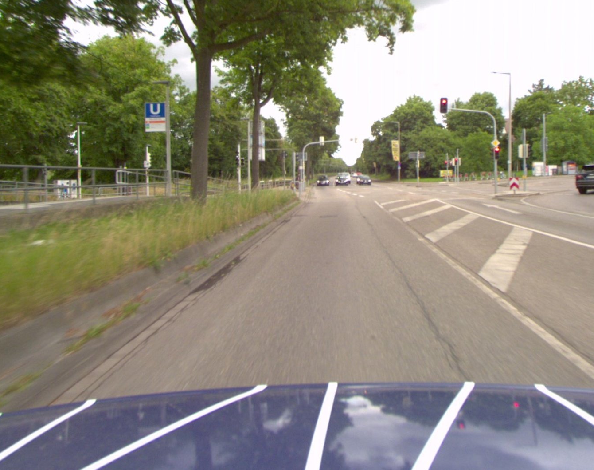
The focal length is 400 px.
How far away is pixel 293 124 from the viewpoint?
53.5 metres

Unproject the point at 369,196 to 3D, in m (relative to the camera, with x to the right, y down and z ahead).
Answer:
(5.05, -2.63, 27.17)

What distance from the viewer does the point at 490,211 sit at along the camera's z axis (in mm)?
15170

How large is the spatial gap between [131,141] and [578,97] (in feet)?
238

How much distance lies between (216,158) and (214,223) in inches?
1902

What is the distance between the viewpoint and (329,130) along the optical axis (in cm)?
5340

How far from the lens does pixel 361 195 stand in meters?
28.6

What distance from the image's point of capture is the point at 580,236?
9.04 metres

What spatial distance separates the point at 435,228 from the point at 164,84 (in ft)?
33.2

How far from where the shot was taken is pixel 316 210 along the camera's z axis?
2050 cm

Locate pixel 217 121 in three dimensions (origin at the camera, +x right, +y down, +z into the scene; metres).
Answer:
(-10.51, -15.47, 54.42)

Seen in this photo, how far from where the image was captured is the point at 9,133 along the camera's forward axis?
27194 mm

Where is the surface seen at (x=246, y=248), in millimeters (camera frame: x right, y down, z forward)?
(-1070, 277, 9370)

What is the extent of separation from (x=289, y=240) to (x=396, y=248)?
10.9 ft

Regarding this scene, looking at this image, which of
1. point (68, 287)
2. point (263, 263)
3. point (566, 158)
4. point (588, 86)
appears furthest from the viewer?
point (588, 86)

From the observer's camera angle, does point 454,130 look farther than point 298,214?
Yes

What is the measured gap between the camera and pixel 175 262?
6.74m

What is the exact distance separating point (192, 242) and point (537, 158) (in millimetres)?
66853

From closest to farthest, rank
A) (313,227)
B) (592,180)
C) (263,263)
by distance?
(263,263), (313,227), (592,180)

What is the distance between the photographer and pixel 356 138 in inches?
1911

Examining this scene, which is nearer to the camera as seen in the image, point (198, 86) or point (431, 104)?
point (198, 86)

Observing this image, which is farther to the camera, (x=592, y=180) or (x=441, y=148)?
(x=441, y=148)

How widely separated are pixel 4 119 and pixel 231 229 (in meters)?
18.5
